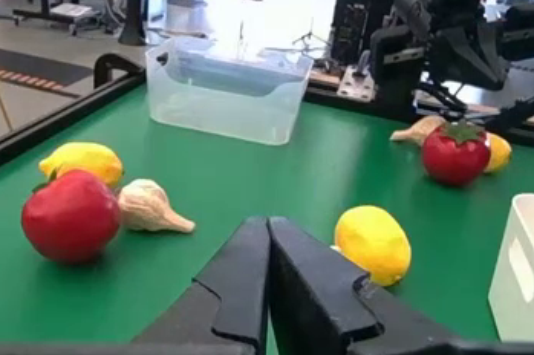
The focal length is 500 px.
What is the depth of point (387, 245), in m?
0.363
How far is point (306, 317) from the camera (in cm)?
7.5
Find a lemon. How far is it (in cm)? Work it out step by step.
Location: (371, 236)
Endpoints: (345, 213), (404, 272)
Apparent size = sqrt((404 - 345)^2 + (272 - 213)^2) = 83 px
Real size ≈ 6.1 cm
Depth = focal length * real size / apparent size = 500 * 6.1 / 83 = 36.7 cm
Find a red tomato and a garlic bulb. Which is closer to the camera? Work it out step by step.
Red tomato: at (455, 147), depth ≈ 51.8 cm
Garlic bulb: at (149, 213), depth ≈ 39.6 cm
Depths: 39.6 < 51.8
Closer to the camera: garlic bulb
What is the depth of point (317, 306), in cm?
6.9
